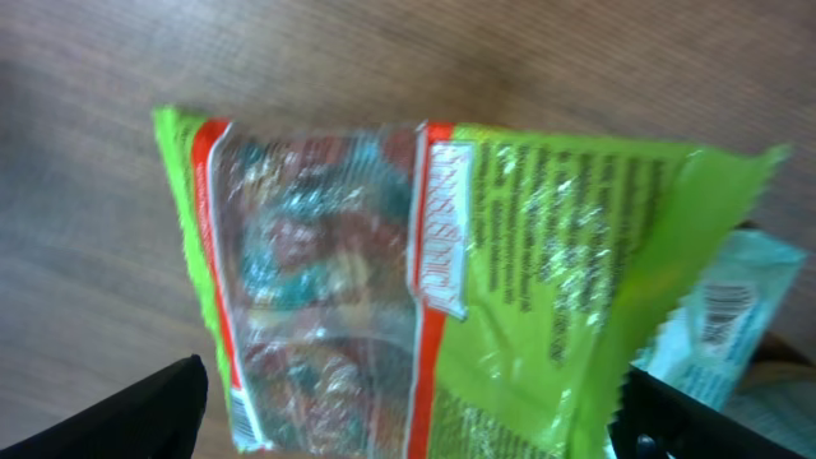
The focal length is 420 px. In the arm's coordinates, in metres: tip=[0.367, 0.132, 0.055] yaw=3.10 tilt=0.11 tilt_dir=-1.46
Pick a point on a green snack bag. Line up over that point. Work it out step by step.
Green snack bag: pixel (551, 225)
Where the gripper would land: (407, 266)
Error right in the image ≈ 0.035 m
Error up in the image ≈ 0.032 m
Image right, in the arm's axes = (cos(yaw), sin(yaw)) = (cos(3.10), sin(3.10)) = (-0.999, 0.042)
Image up, in the arm's axes = (-sin(yaw), cos(yaw)) = (-0.042, -0.999)
Move = error right × image right + error up × image up = 0.035 × (-0.999, 0.042) + 0.032 × (-0.042, -0.999) = (-0.036, -0.030) m
New position = tip + move = (0.367, 0.132) + (-0.036, -0.030) = (0.331, 0.102) m
Distance to move = √((-0.036)² + (-0.030)²) = 0.047 m
Lined up already (within 0.02 m)? 0.047 ≥ 0.02, so no
